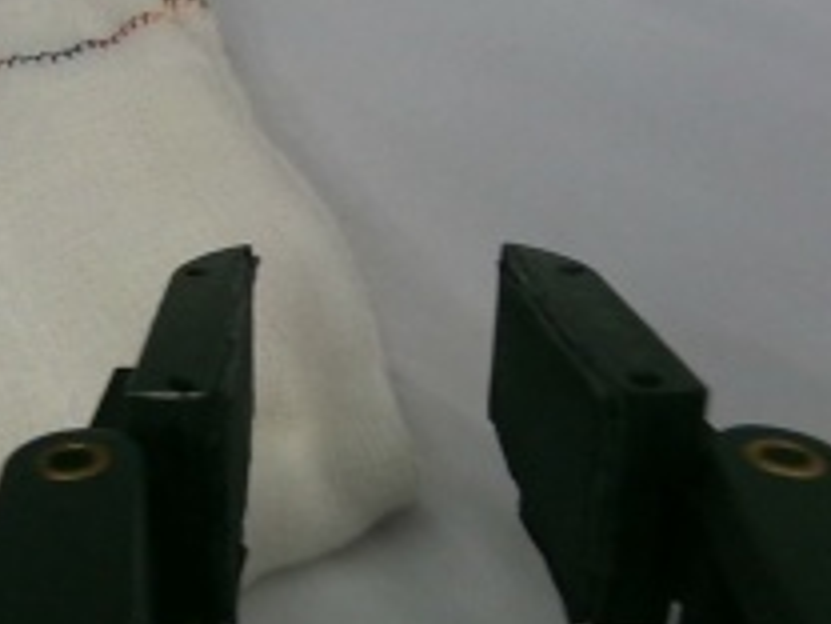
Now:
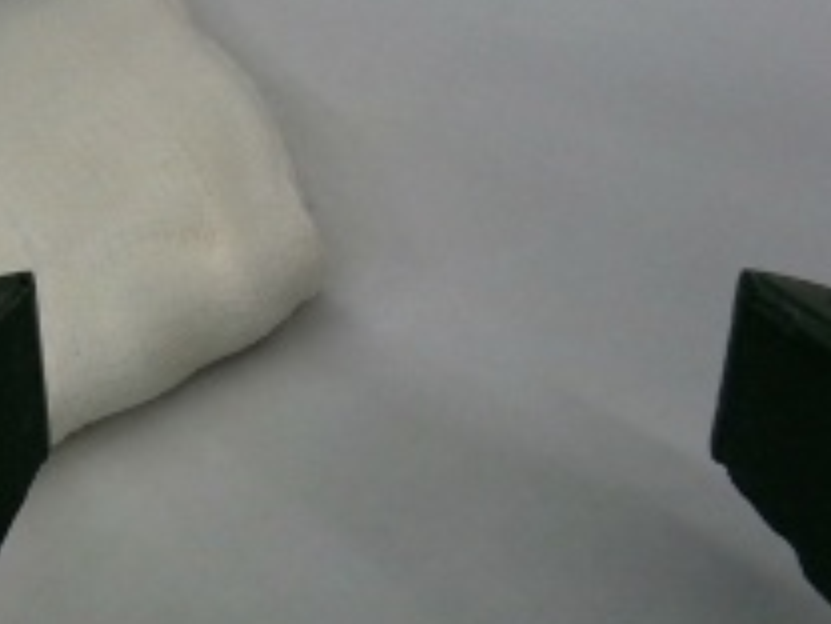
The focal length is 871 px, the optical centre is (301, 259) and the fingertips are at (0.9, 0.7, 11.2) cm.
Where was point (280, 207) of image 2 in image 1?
[370, 402]
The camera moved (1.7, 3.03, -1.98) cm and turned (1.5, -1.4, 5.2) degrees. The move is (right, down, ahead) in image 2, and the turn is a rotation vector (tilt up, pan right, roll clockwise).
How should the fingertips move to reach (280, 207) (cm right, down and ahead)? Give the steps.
Same point in image 1: (370, 402)
Lens distortion: small
Corrected for the turn = (370, 402) rotated by (-1.5, 1.4, -5.2) degrees = (406, 418)
Shift in y = 418 - 207 = 211 px
Pixels from centre = 418 - 259 = 159 px
Depth = (focal length * move down - pixels from centre * move ahead) / shift = (871 * 3.03 - 159 * (-1.98)) / 211 = (2639.13 - (-314.82)) / 211 = 2953.95 / 211 = 14.0 cm
Right of the camera = (x - centre x) * depth / focal length = (280 - 301) * 14.0 / 871 = -0.3 cm
Down from the camera = (y - centre y) * depth / focal length = (207 - 259) * 14.0 / 871 = -0.8 cm
Offset = (right, down, depth) - fingertips = (-0.3, -0.8, 14.0) - (0.9, 0.7, 11.2) = (-1.2, -1.5, 2.8) cm
If I closed now, would that point be between the fingertips? no
